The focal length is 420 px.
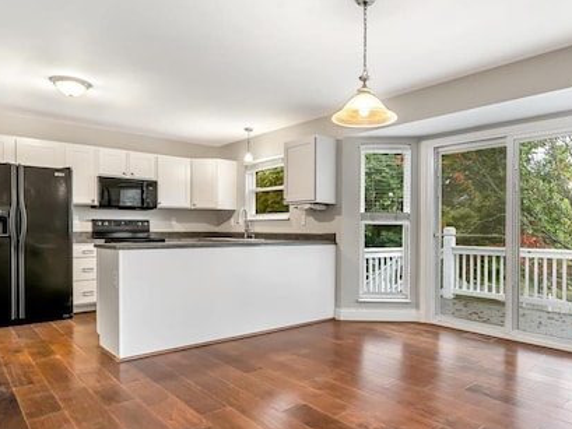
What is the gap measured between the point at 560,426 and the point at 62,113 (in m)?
5.66

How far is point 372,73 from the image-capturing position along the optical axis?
3648mm

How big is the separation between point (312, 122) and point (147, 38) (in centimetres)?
249

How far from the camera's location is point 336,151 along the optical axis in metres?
4.89

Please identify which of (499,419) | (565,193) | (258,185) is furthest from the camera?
(258,185)

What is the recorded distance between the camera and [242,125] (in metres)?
5.54

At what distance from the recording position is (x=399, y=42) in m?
3.01

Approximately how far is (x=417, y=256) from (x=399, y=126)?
146cm

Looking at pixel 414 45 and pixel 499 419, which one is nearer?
pixel 499 419

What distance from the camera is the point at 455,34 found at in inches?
112

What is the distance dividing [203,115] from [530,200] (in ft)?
12.2

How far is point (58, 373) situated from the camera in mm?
3103

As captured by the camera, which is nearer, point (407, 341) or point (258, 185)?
point (407, 341)

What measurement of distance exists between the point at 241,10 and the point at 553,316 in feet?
12.7

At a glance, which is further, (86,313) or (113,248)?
(86,313)

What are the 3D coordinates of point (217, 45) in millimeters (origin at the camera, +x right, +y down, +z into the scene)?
(-496, -1253, 3200)

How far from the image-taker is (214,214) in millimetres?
6983

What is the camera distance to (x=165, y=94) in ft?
14.5

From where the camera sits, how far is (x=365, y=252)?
477 cm

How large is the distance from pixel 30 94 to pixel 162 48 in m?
2.02

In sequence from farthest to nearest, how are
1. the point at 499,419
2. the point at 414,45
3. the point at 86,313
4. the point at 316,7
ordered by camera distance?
the point at 86,313, the point at 414,45, the point at 316,7, the point at 499,419

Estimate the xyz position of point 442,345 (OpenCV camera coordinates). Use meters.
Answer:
(1.41, 1.18, 3.61)

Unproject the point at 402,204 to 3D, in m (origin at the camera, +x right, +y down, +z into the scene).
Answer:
(1.35, -0.11, 4.72)
